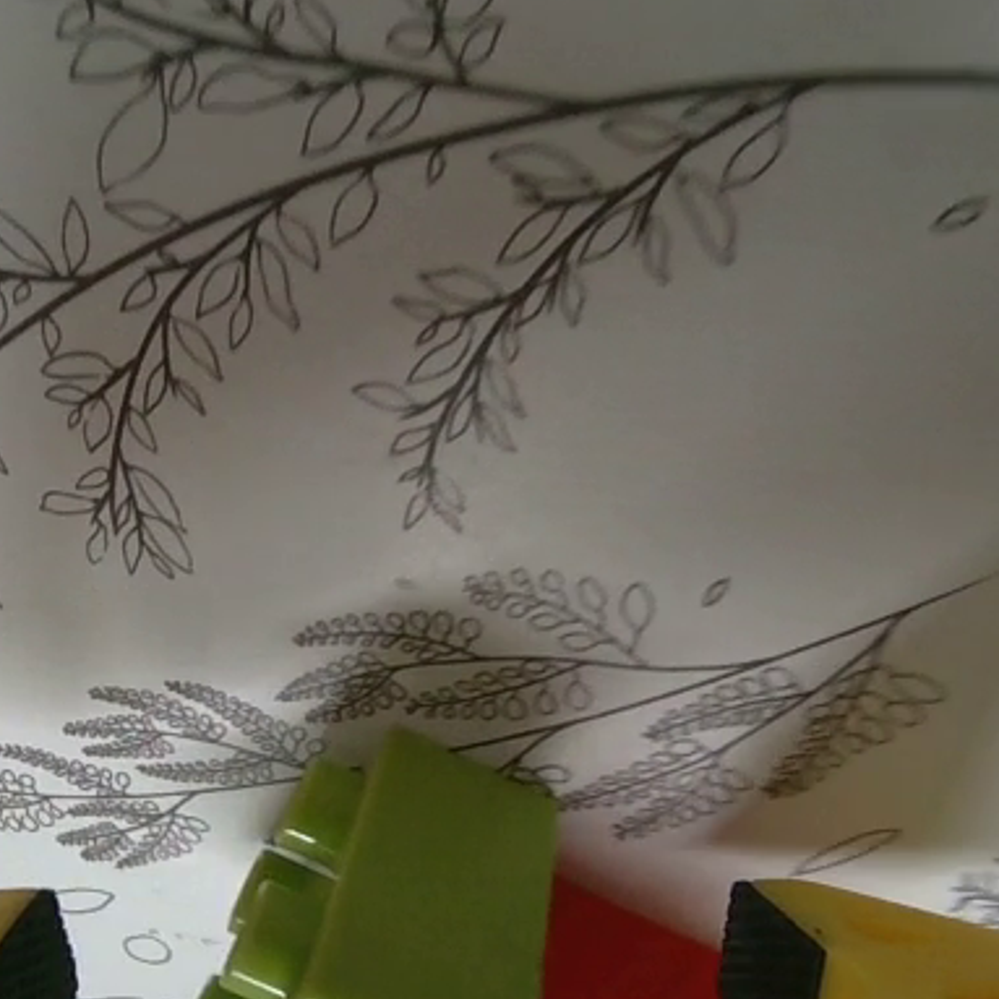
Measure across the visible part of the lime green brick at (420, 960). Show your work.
True size ~ 2.6 cm
Edge pixels: (234, 942), (540, 973)
Apparent size = sqrt((540 - 234)**2 + (973 - 942)**2) = 308 px
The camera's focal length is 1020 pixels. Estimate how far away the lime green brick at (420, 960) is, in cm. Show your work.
Depth = focal length * true size / apparent size = 1020 * 2.6 / 308 = 8.6 cm
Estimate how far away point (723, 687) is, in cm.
9.2
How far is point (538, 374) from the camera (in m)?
0.081
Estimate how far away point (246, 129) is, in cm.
7.6
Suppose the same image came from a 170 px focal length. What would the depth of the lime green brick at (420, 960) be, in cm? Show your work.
Depth = focal length * true size / apparent size = 170 * 2.6 / 308 = 1.4 cm
